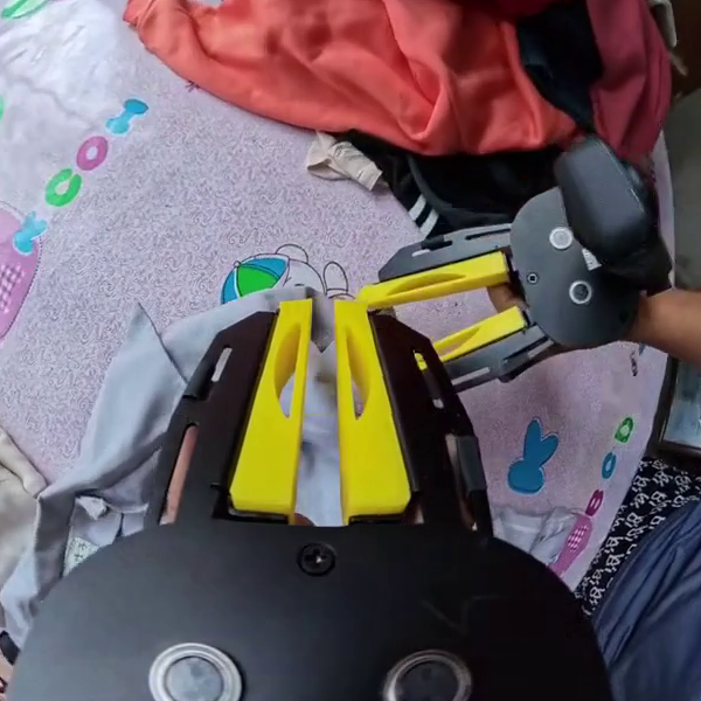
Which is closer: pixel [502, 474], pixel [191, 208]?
pixel [191, 208]

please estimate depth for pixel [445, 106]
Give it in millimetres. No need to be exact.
roughly 248 millimetres

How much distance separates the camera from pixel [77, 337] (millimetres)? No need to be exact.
roughly 237 millimetres

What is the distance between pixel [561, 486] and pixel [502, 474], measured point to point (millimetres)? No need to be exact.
roughly 133 millimetres

